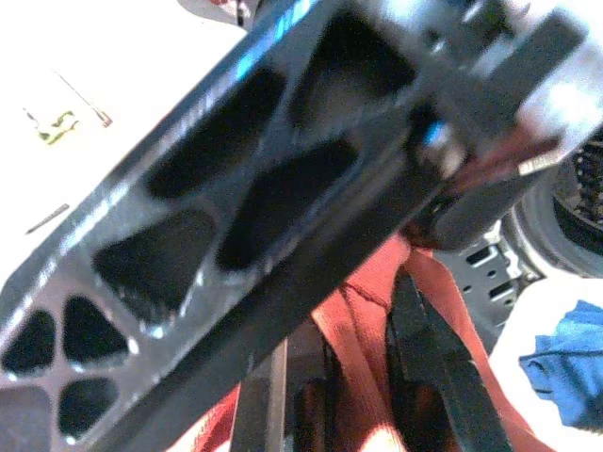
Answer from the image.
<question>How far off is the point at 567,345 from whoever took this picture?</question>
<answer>approximately 37.4 cm</answer>
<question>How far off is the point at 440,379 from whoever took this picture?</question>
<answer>approximately 6.7 cm</answer>
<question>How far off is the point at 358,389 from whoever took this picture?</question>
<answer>approximately 7.3 cm</answer>
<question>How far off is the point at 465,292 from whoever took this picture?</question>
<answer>approximately 41.2 cm</answer>
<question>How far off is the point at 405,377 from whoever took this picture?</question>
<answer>approximately 6.8 cm</answer>
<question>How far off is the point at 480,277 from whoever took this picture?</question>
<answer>approximately 40.7 cm</answer>
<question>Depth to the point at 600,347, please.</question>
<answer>approximately 35.8 cm</answer>
